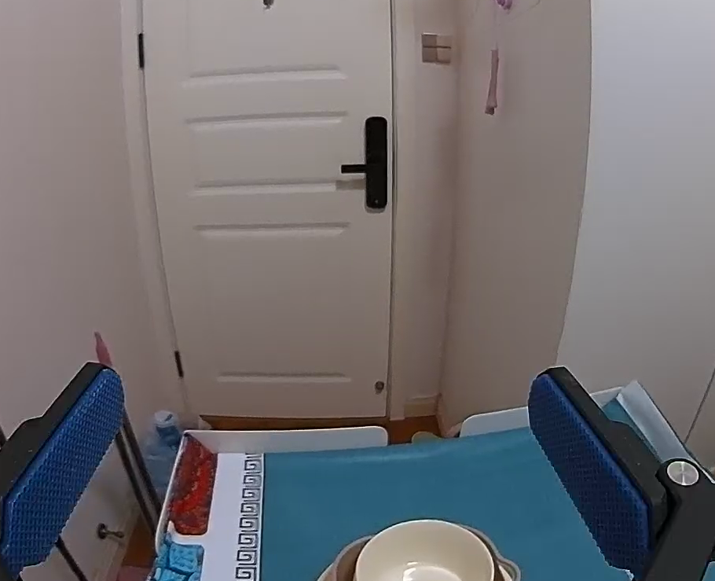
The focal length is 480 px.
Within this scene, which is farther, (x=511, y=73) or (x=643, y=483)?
(x=511, y=73)

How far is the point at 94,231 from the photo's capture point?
119.4 centimetres

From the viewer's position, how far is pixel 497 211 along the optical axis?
111.5 centimetres

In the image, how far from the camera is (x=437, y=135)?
1420mm

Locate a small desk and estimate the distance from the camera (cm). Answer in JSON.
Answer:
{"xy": [406, 472], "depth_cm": 68.0}

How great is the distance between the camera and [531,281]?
942mm

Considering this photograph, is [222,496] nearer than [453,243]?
Yes

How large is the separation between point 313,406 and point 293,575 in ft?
4.251

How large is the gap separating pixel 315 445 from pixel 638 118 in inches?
28.52

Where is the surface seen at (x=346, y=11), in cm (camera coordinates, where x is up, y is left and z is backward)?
(83.3, 2.3, -127.5)

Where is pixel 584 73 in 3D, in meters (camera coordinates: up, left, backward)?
(0.336, -0.370, -0.654)

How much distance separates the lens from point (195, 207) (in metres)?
1.500

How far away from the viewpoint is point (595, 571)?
481 mm

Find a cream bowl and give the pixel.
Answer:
(423,571)

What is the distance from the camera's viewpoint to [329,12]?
1.277 metres

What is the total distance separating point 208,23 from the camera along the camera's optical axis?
1.273 meters

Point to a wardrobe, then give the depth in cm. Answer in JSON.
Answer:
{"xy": [680, 103], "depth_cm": 63.8}

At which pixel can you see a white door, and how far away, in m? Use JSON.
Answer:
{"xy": [276, 126], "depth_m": 1.408}

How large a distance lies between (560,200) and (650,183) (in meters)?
0.171

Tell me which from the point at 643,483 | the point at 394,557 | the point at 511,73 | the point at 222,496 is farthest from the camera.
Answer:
the point at 511,73

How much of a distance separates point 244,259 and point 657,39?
52.88 inches
